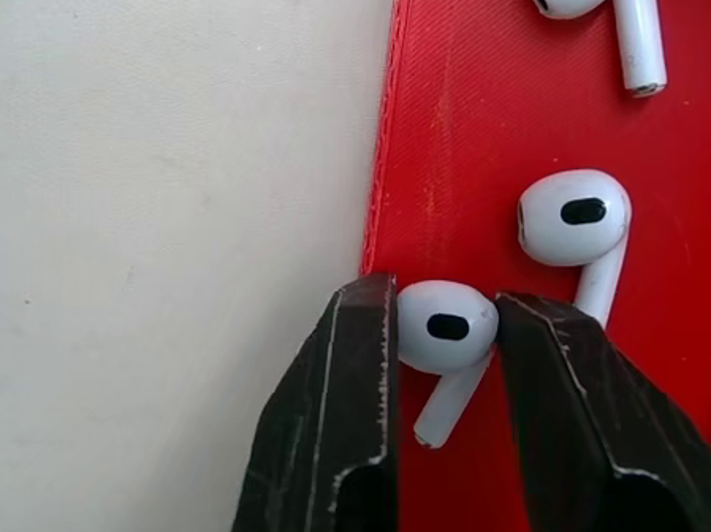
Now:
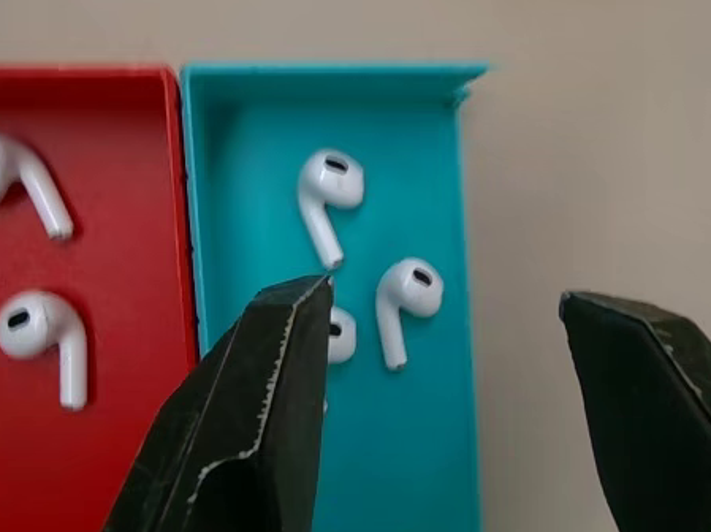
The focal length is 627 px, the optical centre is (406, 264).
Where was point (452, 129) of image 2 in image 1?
out of view
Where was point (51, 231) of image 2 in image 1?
[637, 80]
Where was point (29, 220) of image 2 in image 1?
[596, 55]
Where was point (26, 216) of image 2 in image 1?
[594, 46]
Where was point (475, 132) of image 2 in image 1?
out of view
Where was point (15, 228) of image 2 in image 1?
[574, 64]
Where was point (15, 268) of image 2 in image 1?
[558, 127]
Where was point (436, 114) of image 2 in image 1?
out of view
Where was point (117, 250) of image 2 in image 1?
[708, 132]
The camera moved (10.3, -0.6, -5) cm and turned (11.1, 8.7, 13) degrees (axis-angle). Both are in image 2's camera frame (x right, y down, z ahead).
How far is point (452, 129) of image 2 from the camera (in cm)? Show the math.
Match in image 1: out of view, so can't triangulate
Depth ≈ 17.9 cm
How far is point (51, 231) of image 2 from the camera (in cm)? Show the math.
Match in image 1: (637, 80)
Lens distortion: small
Without the rotation = (637, 80) rotated by (-11.1, -8.7, -13) degrees = (497, 177)
Parallax in x = 497 - 51 = 446 px
Pixels from centre = 497 - 406 = 91 px
Depth = (focal length × move right - pixels from centre × move ahead) / parallax = (627 × 10.3 - 91 × (-5)) / 446 = (6458.1 - (-455)) / 446 = 6913.1 / 446 = 15.5 cm
